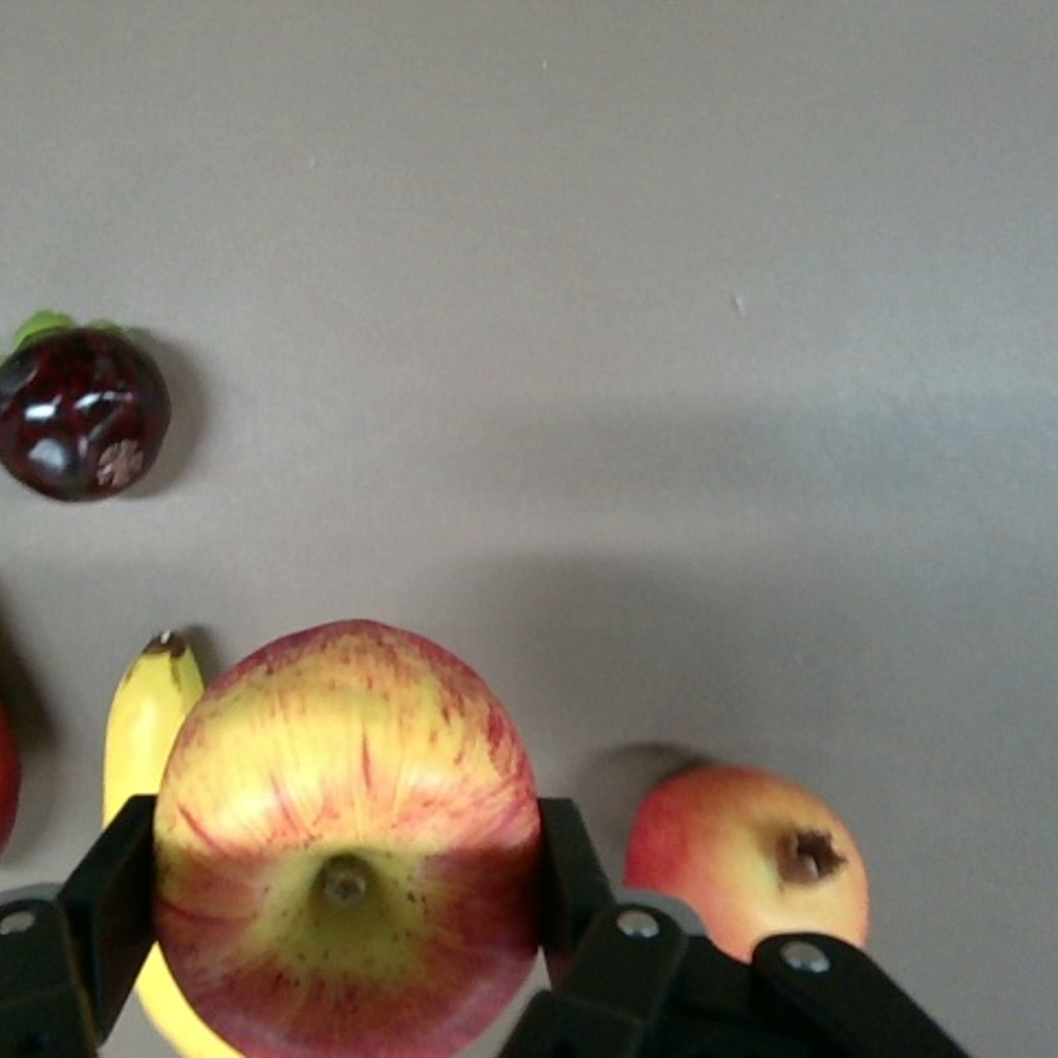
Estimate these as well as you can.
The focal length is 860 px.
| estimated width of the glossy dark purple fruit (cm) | 5.6 |
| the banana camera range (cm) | 30.1 |
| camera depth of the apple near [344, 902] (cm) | 13.6 |
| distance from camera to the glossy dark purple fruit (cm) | 27.2 |
